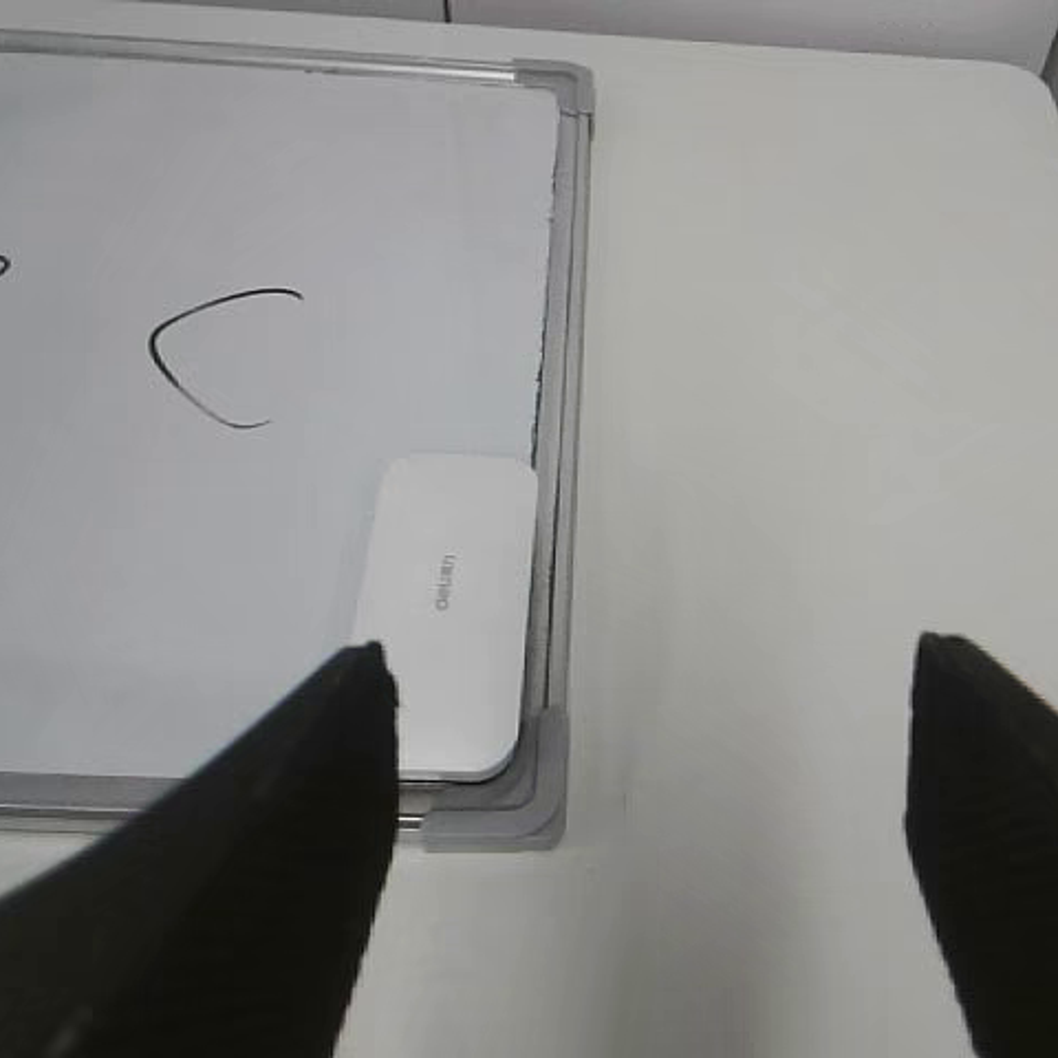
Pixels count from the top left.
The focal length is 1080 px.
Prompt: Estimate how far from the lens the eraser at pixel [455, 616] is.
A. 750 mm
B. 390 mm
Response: B. 390 mm

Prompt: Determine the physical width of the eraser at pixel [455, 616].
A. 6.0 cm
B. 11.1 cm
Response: A. 6.0 cm

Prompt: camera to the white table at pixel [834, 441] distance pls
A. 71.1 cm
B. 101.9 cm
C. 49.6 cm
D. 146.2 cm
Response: C. 49.6 cm

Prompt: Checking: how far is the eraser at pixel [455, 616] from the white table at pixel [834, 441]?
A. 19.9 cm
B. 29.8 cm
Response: A. 19.9 cm

